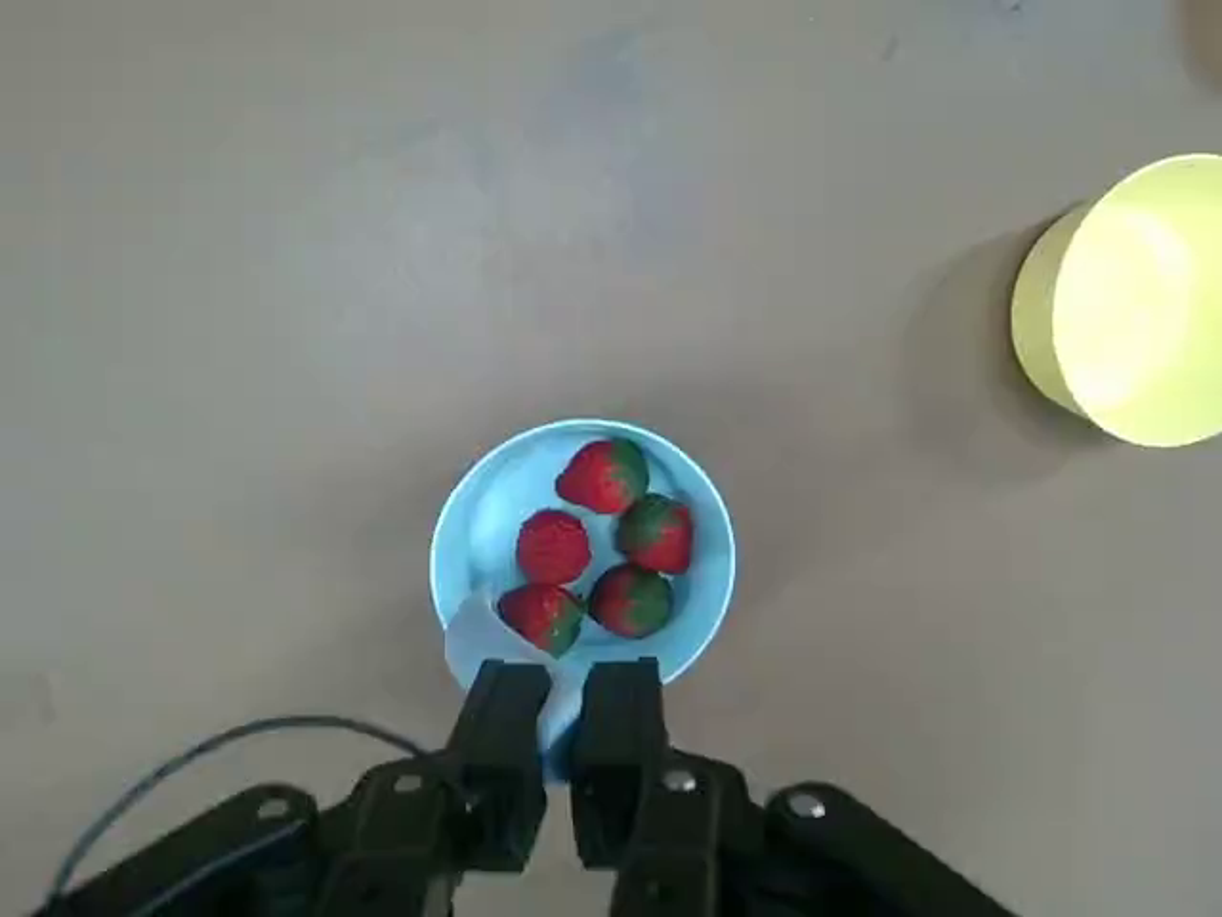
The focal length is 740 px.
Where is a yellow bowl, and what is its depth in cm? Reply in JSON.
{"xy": [1117, 291], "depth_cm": 34.6}
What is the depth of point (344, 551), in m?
0.32
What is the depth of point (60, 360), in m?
0.29
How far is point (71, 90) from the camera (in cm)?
27.9
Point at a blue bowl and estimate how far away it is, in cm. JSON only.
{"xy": [506, 488], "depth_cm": 31.4}
